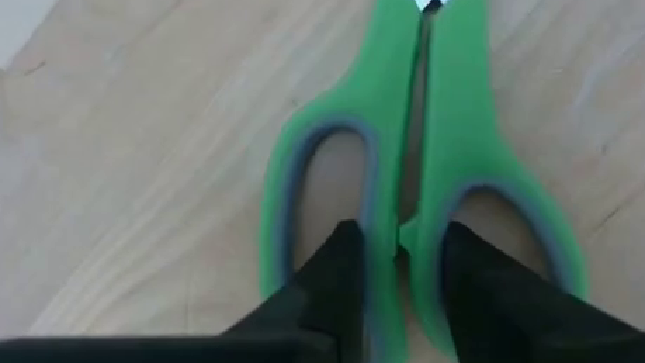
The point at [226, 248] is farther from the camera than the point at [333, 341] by 5.0cm.
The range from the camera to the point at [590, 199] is 9.5cm.
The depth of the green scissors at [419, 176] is 10.0cm.
